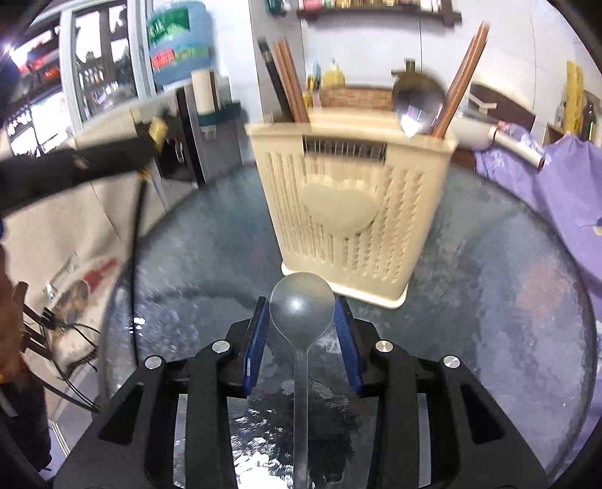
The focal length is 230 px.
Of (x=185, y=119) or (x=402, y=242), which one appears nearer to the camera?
(x=402, y=242)

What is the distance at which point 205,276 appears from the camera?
0.263 metres

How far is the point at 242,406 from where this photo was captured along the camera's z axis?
0.149 meters

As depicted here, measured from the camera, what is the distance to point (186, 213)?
1.256ft

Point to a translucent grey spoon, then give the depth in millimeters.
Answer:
(302, 312), 124 millimeters

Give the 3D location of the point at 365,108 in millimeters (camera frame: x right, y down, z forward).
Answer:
(204, -430, 629)

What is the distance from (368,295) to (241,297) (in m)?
0.130

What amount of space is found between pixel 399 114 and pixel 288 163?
0.091 m

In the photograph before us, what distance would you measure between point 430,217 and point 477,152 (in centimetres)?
66.2

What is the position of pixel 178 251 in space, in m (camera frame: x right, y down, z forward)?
(-0.177, 0.010, 0.305)

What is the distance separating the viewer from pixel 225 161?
3.162 ft

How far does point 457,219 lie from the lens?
30.2cm

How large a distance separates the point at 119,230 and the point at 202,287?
3.190 ft

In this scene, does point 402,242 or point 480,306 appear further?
point 480,306

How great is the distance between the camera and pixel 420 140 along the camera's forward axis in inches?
4.13

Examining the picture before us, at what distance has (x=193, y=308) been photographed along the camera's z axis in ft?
0.747

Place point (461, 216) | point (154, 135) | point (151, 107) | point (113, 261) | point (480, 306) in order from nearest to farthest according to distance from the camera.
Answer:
point (154, 135), point (480, 306), point (461, 216), point (113, 261), point (151, 107)

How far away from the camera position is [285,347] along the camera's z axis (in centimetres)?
18.9
